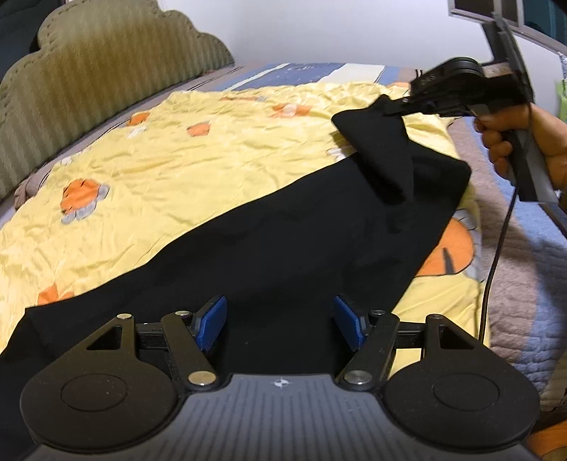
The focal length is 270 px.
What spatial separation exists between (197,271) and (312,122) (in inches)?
13.65

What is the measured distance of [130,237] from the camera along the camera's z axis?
26.1cm

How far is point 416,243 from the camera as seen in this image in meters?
0.203

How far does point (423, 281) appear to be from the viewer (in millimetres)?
180

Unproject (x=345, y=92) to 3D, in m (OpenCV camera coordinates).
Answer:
(0.150, -0.334, 0.575)

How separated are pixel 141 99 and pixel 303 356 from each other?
159.4cm

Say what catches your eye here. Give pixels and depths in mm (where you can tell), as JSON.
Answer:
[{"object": "black pants", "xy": [283, 231], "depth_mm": 228}, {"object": "bed", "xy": [514, 284]}, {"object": "yellow quilt", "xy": [177, 160], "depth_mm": 382}]

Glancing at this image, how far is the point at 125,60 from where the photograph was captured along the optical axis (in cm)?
104.4

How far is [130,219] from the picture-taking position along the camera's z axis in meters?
0.286

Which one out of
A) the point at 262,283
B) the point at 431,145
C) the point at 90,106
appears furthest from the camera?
the point at 90,106

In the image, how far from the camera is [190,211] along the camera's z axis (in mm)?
281

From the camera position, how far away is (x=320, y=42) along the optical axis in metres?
1.450

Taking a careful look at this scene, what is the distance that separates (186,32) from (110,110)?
2.566 ft

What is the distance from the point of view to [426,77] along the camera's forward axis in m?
0.192

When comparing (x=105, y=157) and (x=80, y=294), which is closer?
(x=80, y=294)

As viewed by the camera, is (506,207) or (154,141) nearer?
(506,207)

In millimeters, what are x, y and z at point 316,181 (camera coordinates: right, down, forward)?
(35, -52, 278)

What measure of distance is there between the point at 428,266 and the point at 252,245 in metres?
0.145
